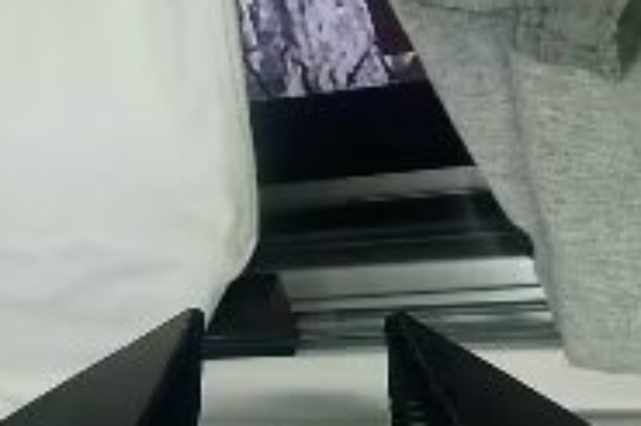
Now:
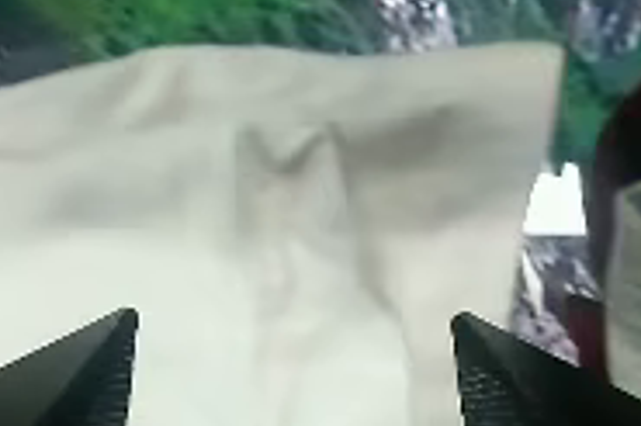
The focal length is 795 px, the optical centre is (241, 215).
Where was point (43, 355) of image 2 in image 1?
on the gripper
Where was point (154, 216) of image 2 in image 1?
out of view
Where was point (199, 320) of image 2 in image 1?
out of view
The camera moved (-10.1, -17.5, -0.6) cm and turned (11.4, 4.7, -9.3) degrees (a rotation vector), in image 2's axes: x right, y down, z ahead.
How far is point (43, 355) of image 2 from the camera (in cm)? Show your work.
Same point in image 1: it moves with the camera, so can't triangulate
Depth by eye ≈ 13.8 cm
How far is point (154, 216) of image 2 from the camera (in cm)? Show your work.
Same point in image 1: out of view, so can't triangulate
Depth by eye ≈ 32.3 cm
